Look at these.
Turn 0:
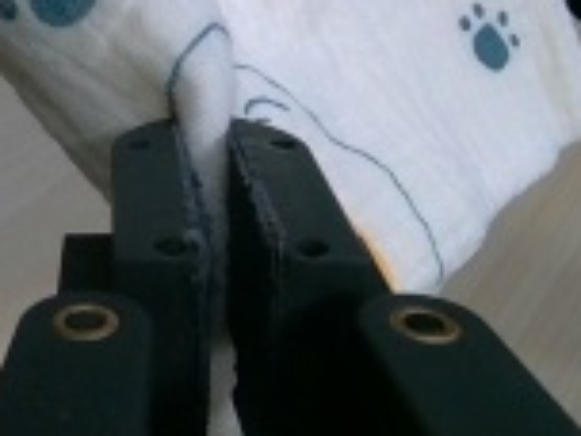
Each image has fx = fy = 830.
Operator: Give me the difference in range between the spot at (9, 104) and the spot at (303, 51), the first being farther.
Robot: 0.179 m
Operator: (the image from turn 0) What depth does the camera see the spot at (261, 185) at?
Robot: 0.094 m
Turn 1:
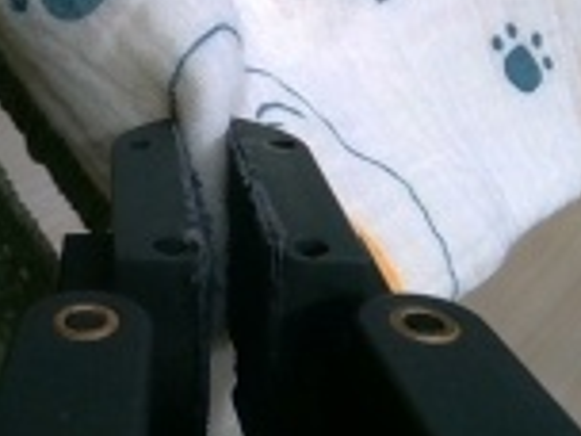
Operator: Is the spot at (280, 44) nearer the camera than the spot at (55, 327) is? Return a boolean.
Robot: false
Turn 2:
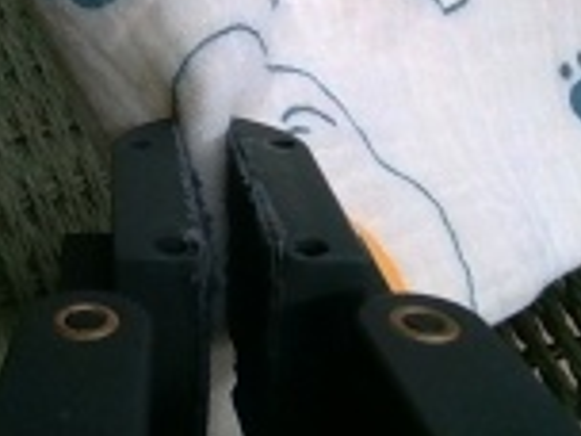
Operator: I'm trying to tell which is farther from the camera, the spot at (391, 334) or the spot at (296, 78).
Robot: the spot at (296, 78)
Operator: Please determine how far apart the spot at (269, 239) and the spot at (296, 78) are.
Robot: 0.061 m
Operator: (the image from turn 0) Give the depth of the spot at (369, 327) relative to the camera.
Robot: 0.075 m
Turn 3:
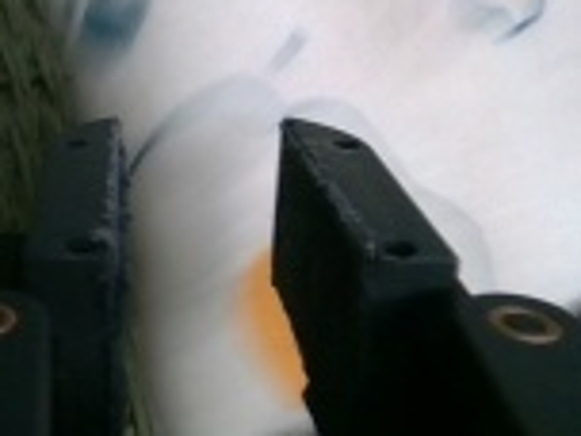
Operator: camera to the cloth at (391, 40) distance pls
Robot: 0.157 m
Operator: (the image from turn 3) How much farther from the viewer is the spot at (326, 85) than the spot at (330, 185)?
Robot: 0.064 m
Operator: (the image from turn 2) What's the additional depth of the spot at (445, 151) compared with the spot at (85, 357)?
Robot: 0.108 m
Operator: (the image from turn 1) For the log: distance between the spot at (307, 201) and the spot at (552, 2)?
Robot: 0.128 m
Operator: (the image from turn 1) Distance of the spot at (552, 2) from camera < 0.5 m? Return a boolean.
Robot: true
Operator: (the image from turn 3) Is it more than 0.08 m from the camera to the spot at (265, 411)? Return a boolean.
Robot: true
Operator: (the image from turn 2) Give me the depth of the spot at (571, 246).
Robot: 0.193 m
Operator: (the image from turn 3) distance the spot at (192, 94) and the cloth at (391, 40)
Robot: 0.041 m
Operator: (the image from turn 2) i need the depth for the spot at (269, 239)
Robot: 0.084 m
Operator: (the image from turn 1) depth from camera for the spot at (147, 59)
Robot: 0.108 m
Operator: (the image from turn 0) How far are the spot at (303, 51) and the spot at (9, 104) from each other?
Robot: 0.215 m
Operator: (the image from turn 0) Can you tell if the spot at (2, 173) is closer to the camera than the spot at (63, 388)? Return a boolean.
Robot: false
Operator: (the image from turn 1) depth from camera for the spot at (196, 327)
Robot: 0.081 m
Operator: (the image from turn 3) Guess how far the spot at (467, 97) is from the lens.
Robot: 0.167 m
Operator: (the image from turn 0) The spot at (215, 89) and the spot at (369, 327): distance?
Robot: 0.050 m
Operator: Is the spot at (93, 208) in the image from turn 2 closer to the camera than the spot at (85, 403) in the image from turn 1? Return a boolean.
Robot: false
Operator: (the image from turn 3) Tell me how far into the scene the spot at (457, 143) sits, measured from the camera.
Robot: 0.168 m
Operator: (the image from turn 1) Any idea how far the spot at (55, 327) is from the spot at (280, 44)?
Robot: 0.099 m
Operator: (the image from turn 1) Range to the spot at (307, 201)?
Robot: 0.092 m
